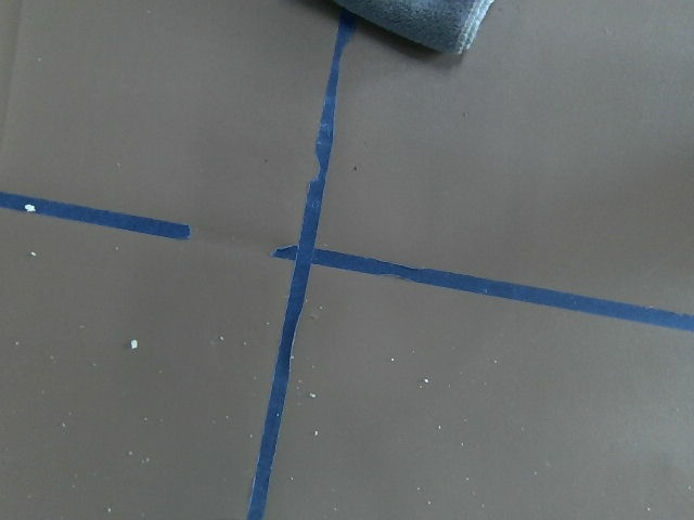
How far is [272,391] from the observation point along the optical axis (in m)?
0.311

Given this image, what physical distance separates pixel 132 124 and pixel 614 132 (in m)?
0.293

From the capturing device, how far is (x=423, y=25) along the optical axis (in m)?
0.284

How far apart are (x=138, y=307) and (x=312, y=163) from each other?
0.460 feet

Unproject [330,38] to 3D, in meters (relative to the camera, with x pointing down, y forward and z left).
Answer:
(-0.134, 0.304, 0.011)

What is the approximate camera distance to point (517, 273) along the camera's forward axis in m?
0.306

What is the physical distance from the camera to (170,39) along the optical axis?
0.306 meters

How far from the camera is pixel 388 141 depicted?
0.305 m

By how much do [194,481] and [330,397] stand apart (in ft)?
0.330

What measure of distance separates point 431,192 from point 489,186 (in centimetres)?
3.6

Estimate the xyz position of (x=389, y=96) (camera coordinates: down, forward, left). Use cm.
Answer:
(-9.8, 30.5, -2.5)

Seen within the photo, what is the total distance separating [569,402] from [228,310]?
0.714 feet

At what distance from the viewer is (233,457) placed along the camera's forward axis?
0.312m

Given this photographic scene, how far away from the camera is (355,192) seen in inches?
12.06

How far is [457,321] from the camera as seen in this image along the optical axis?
30.8 cm

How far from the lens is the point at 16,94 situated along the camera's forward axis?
0.309 metres

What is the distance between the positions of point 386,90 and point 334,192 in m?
0.069

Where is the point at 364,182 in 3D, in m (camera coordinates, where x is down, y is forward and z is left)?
(-0.046, 0.306, -0.010)
